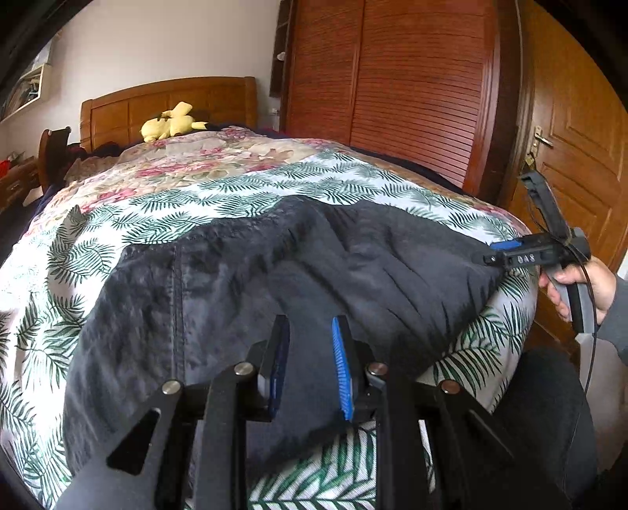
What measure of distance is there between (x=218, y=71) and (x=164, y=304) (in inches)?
81.31

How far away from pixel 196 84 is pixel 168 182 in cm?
136.1

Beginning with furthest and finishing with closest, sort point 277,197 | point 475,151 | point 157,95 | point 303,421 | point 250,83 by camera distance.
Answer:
point 250,83 > point 157,95 > point 475,151 > point 277,197 > point 303,421

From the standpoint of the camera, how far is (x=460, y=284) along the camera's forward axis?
0.764 ft

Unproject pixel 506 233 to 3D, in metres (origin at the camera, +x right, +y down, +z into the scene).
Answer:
(0.427, -0.061, 0.401)

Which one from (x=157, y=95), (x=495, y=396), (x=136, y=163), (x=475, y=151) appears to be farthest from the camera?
(x=157, y=95)

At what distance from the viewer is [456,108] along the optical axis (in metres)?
0.647

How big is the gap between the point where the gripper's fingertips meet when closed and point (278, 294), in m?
0.087

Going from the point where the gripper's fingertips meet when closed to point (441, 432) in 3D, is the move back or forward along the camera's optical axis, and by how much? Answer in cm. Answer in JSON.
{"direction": "back", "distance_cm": 8.0}

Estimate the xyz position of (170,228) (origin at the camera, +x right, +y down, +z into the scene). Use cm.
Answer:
(-26.9, -6.1, 39.8)

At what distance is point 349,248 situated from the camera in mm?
299

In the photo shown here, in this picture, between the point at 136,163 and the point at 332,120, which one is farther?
the point at 332,120

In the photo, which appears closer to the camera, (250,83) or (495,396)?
(495,396)

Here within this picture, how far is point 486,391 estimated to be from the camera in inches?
6.73

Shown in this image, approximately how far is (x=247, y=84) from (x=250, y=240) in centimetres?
196.7

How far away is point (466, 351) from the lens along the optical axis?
203 mm

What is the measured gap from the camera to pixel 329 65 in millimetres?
1062

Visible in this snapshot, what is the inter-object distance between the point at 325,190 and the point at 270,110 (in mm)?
1759

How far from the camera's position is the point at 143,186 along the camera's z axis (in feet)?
2.004

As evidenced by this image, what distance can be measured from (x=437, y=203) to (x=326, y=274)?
438 millimetres

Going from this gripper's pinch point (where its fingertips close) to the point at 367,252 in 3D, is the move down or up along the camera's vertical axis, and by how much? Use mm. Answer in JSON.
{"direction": "up", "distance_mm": 45}

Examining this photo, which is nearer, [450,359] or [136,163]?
[450,359]

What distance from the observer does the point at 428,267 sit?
0.854 ft

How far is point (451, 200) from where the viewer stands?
536mm

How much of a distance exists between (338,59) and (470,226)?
120.5 cm

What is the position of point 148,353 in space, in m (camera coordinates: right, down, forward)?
(-0.130, 0.074, 0.150)

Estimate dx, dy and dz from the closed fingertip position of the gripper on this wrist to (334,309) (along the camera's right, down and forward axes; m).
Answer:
(0.020, 0.008, 0.076)
